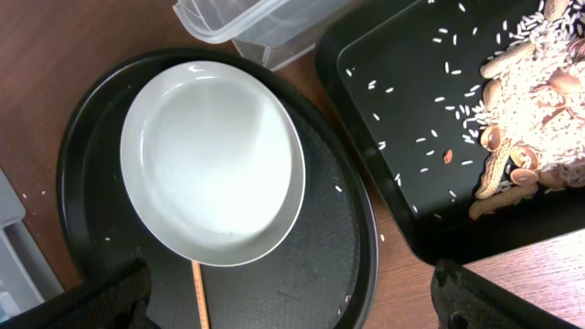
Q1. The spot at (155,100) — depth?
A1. Somewhere near 29.4 centimetres.

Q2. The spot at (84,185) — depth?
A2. Somewhere near 35.4 centimetres.

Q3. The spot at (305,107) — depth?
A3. Somewhere near 23.7 centimetres.

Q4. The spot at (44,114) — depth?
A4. Somewhere near 35.5 centimetres.

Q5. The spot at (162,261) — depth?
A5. Somewhere near 34.0 centimetres.

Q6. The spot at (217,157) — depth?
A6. Somewhere near 28.8 centimetres.

